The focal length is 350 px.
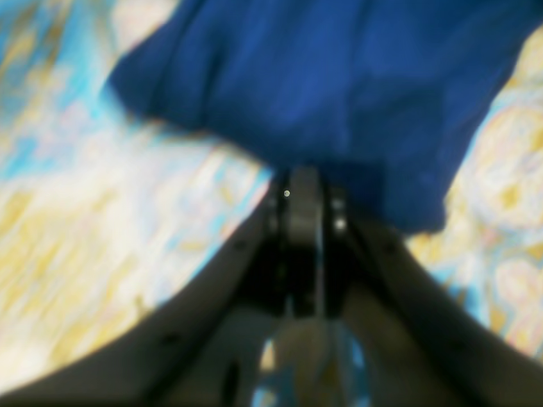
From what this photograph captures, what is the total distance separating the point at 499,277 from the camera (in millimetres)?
202

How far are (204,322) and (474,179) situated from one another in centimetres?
19.6

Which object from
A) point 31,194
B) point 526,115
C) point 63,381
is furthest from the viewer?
point 526,115

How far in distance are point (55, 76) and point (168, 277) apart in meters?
0.10

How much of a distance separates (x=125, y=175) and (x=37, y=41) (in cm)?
6.9

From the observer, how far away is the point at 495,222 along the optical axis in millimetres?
202

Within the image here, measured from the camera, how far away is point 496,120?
20.3 centimetres

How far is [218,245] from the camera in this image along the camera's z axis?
0.596 ft

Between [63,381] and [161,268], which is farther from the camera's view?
[161,268]

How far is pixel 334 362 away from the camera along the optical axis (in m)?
0.19

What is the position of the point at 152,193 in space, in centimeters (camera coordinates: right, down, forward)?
(-5.7, -0.5, 17.8)

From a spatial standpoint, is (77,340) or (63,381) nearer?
(63,381)

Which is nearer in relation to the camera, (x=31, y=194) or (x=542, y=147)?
(x=31, y=194)

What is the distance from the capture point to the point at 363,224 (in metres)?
0.09

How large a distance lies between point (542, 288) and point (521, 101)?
12.0 cm

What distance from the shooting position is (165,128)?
0.18m

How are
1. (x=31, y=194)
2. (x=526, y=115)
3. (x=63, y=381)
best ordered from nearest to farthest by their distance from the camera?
(x=63, y=381) < (x=31, y=194) < (x=526, y=115)

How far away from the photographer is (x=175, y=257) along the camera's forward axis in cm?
17.9

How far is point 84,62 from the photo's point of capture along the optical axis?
0.570 ft

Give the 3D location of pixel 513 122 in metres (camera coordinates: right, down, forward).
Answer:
(0.152, -0.051, 0.205)

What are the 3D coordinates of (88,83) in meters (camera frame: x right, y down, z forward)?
(-0.083, -0.055, 0.174)

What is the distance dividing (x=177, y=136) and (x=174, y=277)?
0.227 ft

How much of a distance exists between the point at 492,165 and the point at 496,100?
40 millimetres
